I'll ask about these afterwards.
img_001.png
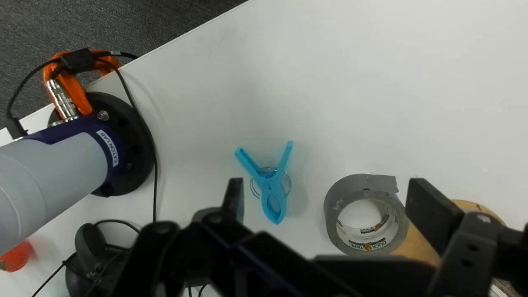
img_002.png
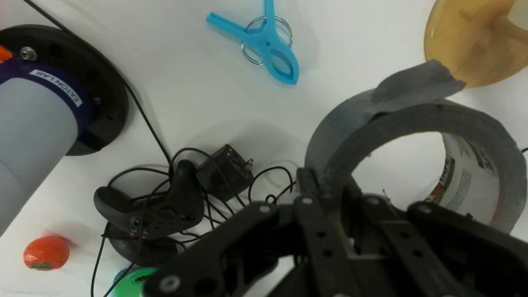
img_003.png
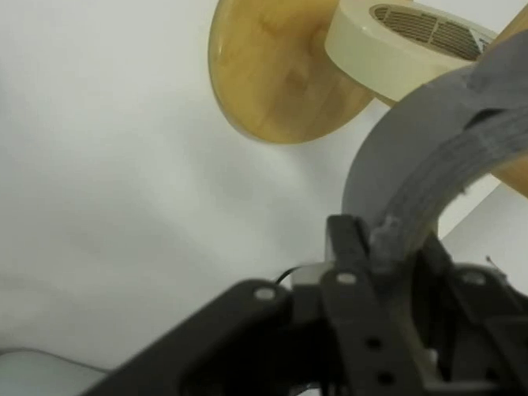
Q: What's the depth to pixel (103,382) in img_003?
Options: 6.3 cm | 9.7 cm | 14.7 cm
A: 9.7 cm
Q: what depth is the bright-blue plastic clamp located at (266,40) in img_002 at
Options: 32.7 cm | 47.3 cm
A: 32.7 cm
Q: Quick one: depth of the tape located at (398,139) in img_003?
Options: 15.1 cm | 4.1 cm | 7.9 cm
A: 15.1 cm
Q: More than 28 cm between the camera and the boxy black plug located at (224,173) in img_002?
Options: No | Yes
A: Yes
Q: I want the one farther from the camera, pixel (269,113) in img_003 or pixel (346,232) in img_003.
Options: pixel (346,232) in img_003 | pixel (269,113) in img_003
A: pixel (269,113) in img_003
